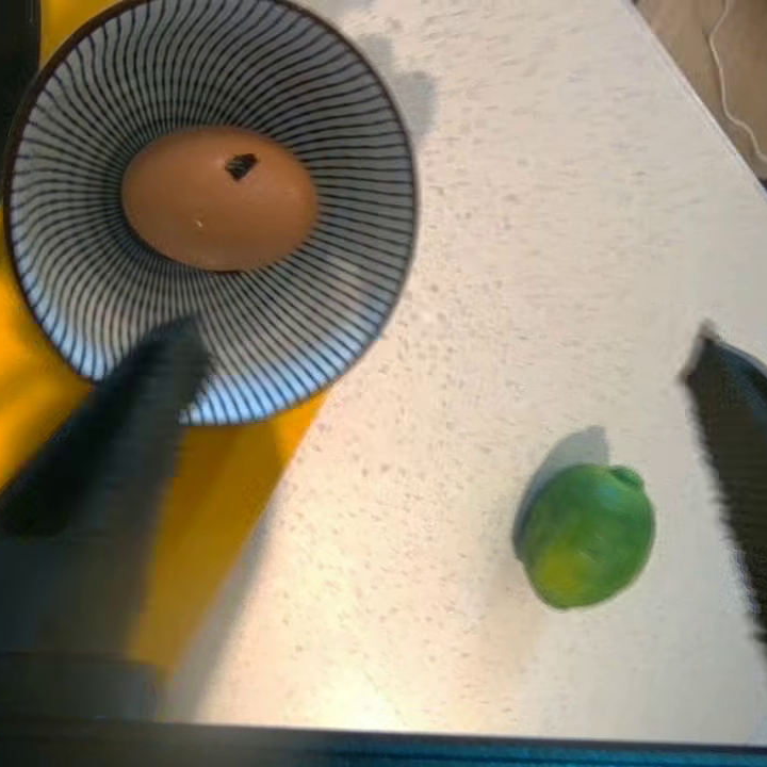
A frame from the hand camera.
> From the camera's view, can you rule out the egg at pixel (219, 190) being to the right of the lime at pixel (584, 541)?
Yes.
> If we cropped this photo down to only its left half, would the striped bowl at pixel (177, 65) still be in it?
Yes.
> To move the view from the lime at pixel (584, 541) over to the egg at pixel (219, 190), should the camera pan right or left?
Left.
> For an observer way out past the lime at pixel (584, 541) and the egg at pixel (219, 190), facing the camera, which would be the background object, the egg at pixel (219, 190) or the lime at pixel (584, 541)?
The egg.
